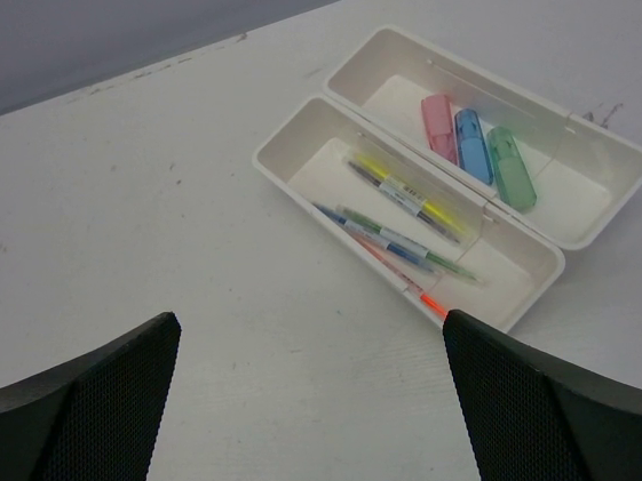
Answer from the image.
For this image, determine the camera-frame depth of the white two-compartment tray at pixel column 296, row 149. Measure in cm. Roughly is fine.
46 cm
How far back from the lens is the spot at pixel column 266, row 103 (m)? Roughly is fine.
0.54 m
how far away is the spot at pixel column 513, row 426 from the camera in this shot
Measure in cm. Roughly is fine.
10 cm
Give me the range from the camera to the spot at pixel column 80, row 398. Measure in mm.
86 mm
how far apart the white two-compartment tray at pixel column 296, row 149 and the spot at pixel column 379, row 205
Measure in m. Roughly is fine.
0.10 m
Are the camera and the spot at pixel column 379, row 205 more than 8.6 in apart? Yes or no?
Yes
